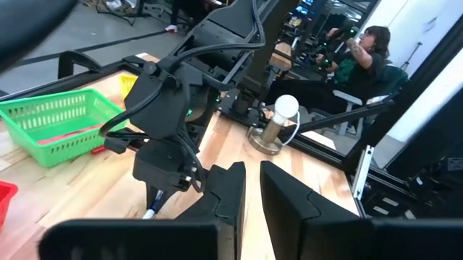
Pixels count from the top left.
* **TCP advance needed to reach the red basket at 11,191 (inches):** 4.4
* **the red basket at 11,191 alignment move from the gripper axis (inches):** 9.6 left, 3.4 down
